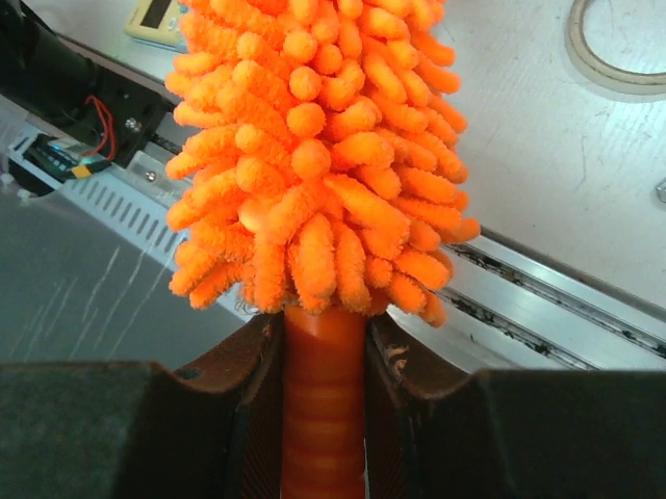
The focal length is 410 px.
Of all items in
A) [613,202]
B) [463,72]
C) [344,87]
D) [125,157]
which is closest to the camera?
[344,87]

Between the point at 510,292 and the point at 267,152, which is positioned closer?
the point at 267,152

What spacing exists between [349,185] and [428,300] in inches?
1.59

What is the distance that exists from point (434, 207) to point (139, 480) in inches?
3.80

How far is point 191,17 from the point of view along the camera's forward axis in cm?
10.5

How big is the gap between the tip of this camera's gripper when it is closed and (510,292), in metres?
0.14

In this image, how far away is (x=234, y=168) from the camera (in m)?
0.10

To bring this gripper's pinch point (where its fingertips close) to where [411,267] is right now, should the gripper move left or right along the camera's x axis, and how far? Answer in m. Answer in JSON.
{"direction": "right", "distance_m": 0.023}

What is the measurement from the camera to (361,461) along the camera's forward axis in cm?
11.1

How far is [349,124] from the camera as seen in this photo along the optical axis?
0.340 ft

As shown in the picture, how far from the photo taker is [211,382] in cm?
7.1

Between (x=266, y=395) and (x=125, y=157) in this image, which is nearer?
(x=266, y=395)

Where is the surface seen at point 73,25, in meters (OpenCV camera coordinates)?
(-0.259, -0.229, 0.410)

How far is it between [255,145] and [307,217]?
21 mm

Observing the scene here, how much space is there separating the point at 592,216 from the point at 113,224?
0.35 meters

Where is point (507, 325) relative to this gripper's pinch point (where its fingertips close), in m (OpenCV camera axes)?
(0.106, 0.025, 0.094)

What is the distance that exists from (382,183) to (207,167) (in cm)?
4.7

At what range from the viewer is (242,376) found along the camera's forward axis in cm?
7.4

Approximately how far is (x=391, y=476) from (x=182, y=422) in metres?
0.04

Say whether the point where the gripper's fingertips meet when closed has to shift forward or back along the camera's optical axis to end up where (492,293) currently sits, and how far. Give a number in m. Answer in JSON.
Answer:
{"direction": "forward", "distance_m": 0.099}

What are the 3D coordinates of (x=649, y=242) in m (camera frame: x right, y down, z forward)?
(0.181, -0.006, 0.233)

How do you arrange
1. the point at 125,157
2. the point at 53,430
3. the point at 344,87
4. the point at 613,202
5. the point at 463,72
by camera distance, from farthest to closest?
the point at 125,157, the point at 463,72, the point at 613,202, the point at 344,87, the point at 53,430

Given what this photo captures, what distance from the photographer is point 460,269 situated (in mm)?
257

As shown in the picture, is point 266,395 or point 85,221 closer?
point 266,395

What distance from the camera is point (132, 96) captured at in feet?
1.17

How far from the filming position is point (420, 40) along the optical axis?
12.4 cm

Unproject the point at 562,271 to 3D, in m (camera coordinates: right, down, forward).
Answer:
(0.136, 0.011, 0.242)
